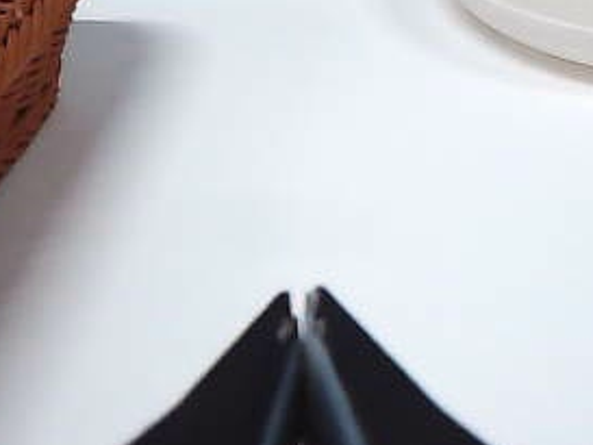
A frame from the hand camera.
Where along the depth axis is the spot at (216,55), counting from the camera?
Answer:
Close to 423 millimetres.
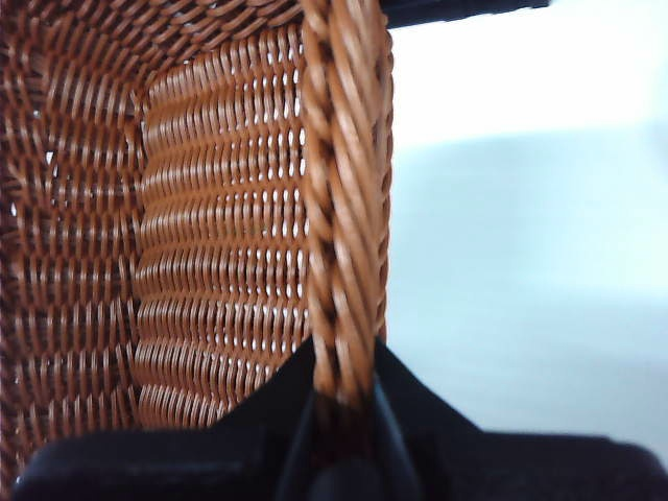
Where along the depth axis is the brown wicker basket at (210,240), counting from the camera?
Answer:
Close to 231 millimetres.
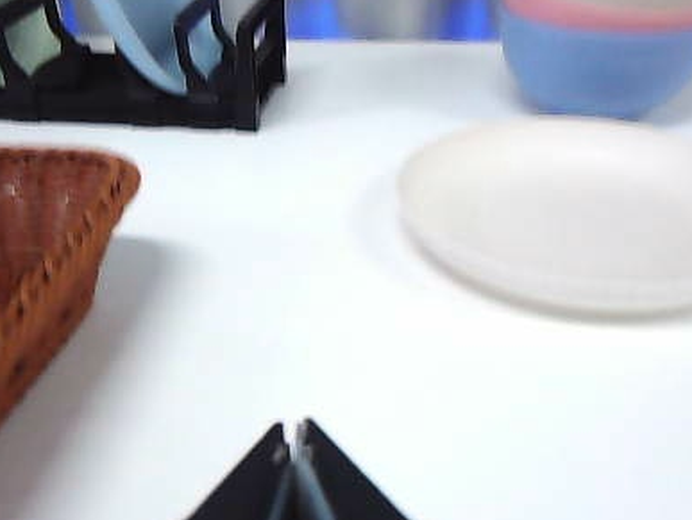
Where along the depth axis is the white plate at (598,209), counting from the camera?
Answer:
Close to 482 millimetres.
